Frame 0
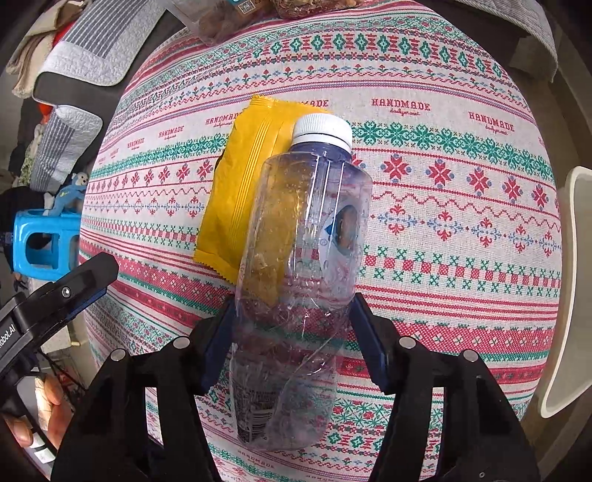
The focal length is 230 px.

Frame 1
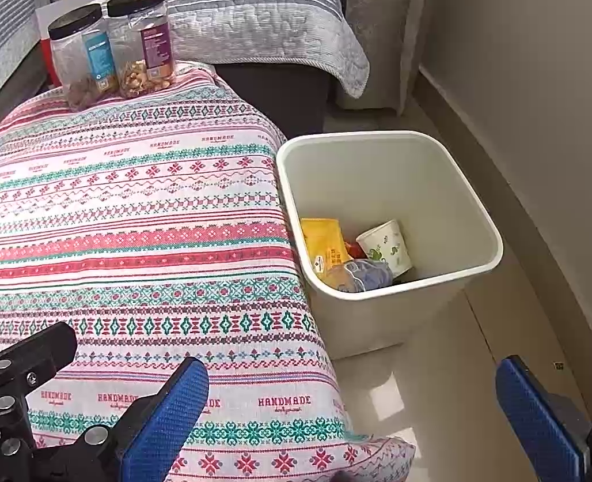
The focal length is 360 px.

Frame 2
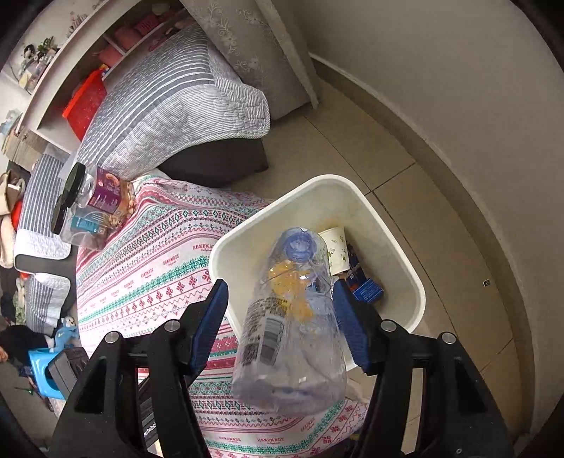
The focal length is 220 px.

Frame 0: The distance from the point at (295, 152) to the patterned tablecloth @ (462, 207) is 10.3 centimetres.
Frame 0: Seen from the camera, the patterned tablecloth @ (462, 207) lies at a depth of 10.9 centimetres.
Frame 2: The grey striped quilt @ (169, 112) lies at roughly 31.6 centimetres from the camera.
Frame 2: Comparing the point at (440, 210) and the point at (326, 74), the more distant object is the point at (326, 74).
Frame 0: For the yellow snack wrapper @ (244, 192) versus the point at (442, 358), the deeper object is the yellow snack wrapper @ (244, 192).
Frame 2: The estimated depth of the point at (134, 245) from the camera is 35.6 centimetres.
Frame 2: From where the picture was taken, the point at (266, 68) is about 44.5 centimetres away.
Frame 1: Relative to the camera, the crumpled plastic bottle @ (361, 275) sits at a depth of 44.3 centimetres.
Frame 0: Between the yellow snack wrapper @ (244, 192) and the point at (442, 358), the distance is 13.7 centimetres.
